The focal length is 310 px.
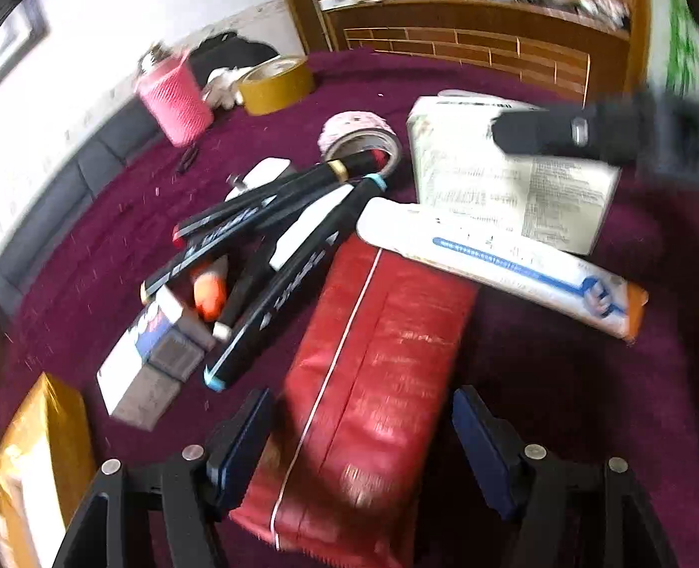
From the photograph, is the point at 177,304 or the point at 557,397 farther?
the point at 177,304

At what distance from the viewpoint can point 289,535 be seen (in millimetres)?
83

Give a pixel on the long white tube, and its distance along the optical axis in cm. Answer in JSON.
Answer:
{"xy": [506, 267], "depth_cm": 12.2}

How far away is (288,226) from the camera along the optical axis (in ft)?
0.605

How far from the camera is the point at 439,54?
0.763 metres

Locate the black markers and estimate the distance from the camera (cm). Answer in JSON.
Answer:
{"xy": [271, 292], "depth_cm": 15.5}

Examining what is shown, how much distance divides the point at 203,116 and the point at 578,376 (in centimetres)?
54.3

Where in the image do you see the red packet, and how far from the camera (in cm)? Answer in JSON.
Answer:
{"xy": [366, 387], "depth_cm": 11.1}

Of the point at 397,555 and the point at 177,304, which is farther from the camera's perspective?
the point at 177,304

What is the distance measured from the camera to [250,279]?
0.571 feet

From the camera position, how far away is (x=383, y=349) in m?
0.119

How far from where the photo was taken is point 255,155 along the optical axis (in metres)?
0.296

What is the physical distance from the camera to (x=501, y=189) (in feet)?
0.438

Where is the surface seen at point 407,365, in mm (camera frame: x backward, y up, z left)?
(-114, -31, -22)

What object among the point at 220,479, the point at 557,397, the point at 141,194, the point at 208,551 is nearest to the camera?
the point at 208,551

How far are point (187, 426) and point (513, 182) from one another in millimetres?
215

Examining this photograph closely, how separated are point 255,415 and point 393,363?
0.055 metres

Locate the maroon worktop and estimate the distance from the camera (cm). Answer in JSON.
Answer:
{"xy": [566, 372], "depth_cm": 11.3}

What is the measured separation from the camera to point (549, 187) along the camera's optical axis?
4.70 inches

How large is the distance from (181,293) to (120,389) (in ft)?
0.235

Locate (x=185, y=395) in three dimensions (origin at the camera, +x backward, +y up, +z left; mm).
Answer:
(-155, -64, 98)
